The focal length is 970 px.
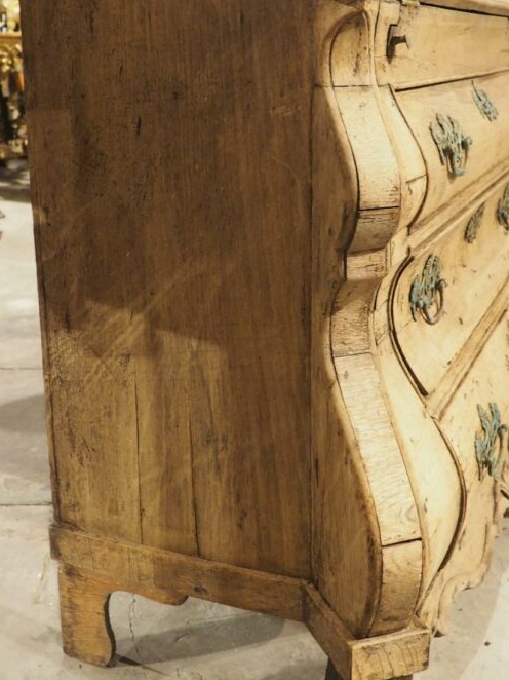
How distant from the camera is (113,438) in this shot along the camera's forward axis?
59.6 inches

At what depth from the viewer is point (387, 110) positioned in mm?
1250

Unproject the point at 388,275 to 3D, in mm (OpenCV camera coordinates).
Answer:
(180, -87, 1306)

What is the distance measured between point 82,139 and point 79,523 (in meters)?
0.62

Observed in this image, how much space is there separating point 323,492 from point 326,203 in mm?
397

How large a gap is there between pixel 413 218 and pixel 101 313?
0.49m

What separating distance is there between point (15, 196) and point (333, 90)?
6.11 meters

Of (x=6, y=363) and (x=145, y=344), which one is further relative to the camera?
(x=6, y=363)

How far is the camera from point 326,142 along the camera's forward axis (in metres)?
1.21

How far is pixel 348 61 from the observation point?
122cm

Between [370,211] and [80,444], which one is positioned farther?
[80,444]

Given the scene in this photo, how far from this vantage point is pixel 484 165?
1.83 m

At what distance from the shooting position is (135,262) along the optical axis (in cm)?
142

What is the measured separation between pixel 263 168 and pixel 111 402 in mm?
448

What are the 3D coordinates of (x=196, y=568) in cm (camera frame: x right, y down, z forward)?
(-9, 35, 150)

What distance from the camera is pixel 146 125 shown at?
136 cm

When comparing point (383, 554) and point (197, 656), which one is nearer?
point (383, 554)

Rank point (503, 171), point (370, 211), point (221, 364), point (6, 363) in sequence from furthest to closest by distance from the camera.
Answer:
point (6, 363) > point (503, 171) > point (221, 364) > point (370, 211)

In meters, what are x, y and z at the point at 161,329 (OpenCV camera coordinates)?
(-0.14, -0.02, 1.43)

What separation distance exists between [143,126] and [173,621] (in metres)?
0.94

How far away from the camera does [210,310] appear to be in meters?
1.38

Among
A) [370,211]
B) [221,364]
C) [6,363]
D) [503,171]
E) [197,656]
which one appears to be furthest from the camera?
[6,363]

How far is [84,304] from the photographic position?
147cm
